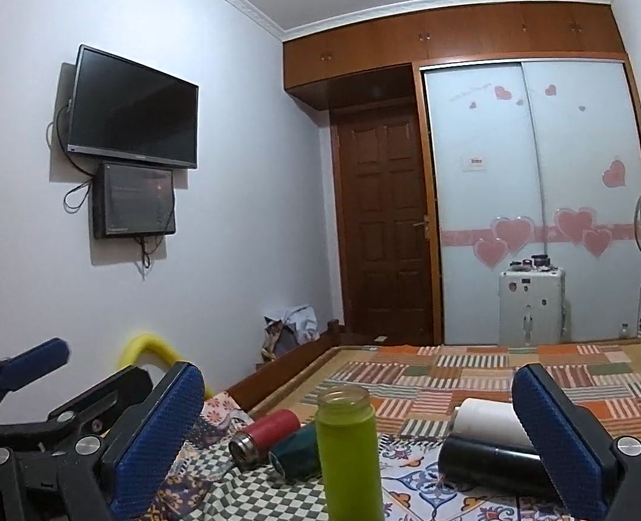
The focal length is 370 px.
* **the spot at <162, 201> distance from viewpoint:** 1.50 m.
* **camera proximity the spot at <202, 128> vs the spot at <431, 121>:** The spot at <202, 128>.
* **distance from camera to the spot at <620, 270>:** 1.79 m.
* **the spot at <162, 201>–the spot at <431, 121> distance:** 1.76 m.
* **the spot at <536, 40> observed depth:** 1.85 m.
